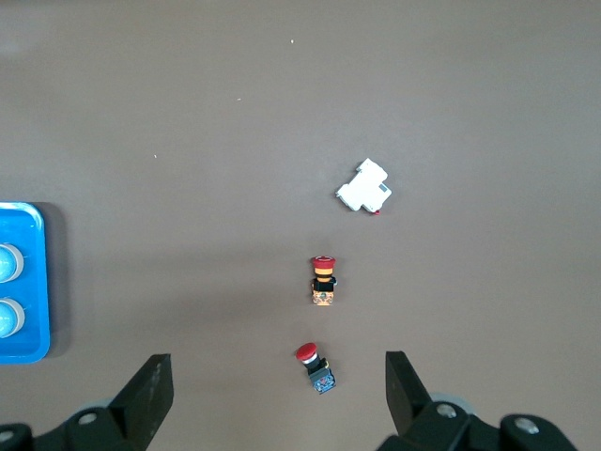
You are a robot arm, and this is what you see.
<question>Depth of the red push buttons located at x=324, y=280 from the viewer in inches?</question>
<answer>23.1</answer>
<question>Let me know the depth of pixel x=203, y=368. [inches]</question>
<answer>24.5</answer>
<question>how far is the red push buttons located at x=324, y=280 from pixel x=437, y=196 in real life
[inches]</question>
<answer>9.3</answer>
